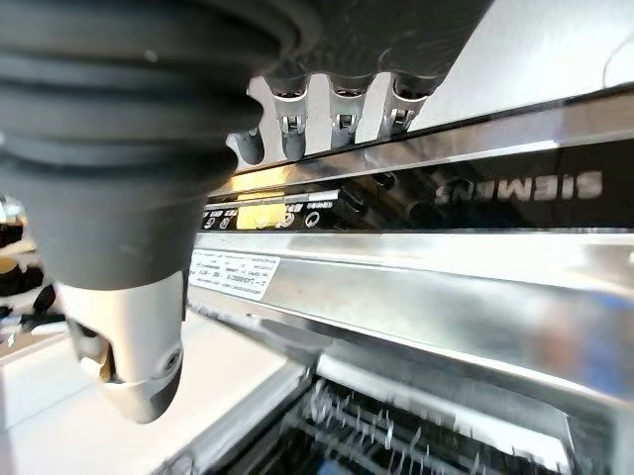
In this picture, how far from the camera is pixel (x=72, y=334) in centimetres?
8.9 centimeters.
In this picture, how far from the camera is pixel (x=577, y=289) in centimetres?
8.3 centimeters.
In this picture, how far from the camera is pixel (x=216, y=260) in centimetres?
18.5 centimeters.
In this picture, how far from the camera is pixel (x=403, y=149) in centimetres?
14.1 centimeters.
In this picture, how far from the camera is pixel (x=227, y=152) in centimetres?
6.5 centimeters.
